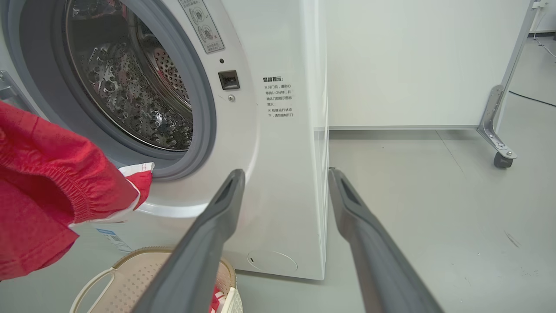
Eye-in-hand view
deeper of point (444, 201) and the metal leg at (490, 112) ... metal leg at (490, 112)
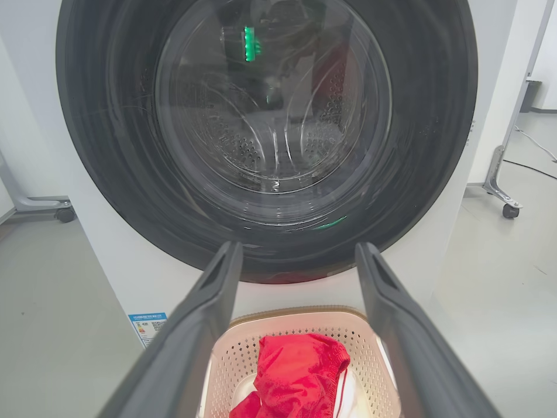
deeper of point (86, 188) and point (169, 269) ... point (169, 269)
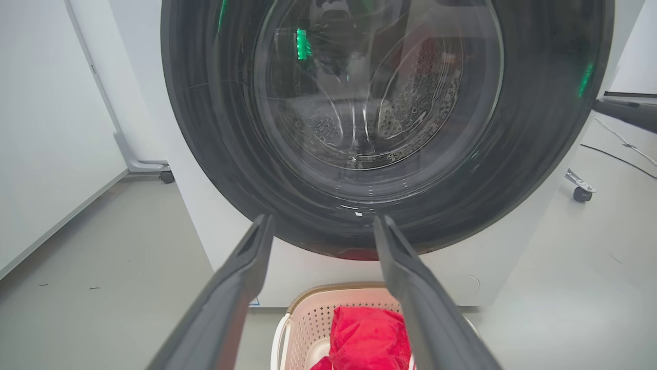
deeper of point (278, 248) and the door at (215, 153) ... point (278, 248)
